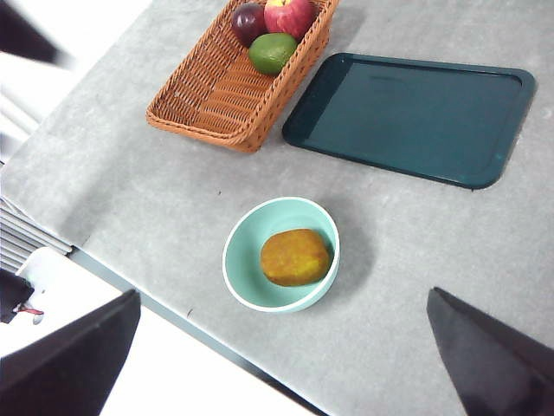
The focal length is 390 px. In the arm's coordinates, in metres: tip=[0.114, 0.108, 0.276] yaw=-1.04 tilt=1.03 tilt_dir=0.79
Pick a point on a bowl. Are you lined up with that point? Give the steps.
Bowl: at (239, 268)
Where the gripper would land, going straight down: (404, 411)
Offset right in the picture ≈ -0.139 m
Offset up in the picture ≈ 0.131 m
Picture right, in the arm's axes = (cos(yaw), sin(yaw)) = (cos(-1.04), sin(-1.04)) = (0.506, -0.862)
Picture up, in the arm's axes = (-sin(yaw), cos(yaw)) = (0.862, 0.506)
Move = offset right × picture right + offset up × picture up = -0.139 × (0.506, -0.862) + 0.131 × (0.862, 0.506) = (0.043, 0.186) m
Target = tip + move = (0.114, 0.108) + (0.043, 0.186) = (0.157, 0.294) m
Distance to move = √(0.043² + 0.186²) = 0.191 m
Lined up (within 0.02 m)? 0.191 ≥ 0.02, so no
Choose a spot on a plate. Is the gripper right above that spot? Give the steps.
Plate: at (407, 116)
Where the gripper would land, going straight down: (404, 411)
Offset right in the picture ≈ 0.058 m
Offset up in the picture ≈ 0.308 m
Picture right, in the arm's axes = (cos(yaw), sin(yaw)) = (cos(-1.04), sin(-1.04)) = (0.506, -0.862)
Picture up, in the arm's axes = (-sin(yaw), cos(yaw)) = (0.862, 0.506)
Move = offset right × picture right + offset up × picture up = 0.058 × (0.506, -0.862) + 0.308 × (0.862, 0.506) = (0.295, 0.106) m
Target = tip + move = (0.114, 0.108) + (0.295, 0.106) = (0.409, 0.214) m
Distance to move = √(0.295² + 0.106²) = 0.313 m
Lined up (within 0.02 m)? 0.313 ≥ 0.02, so no
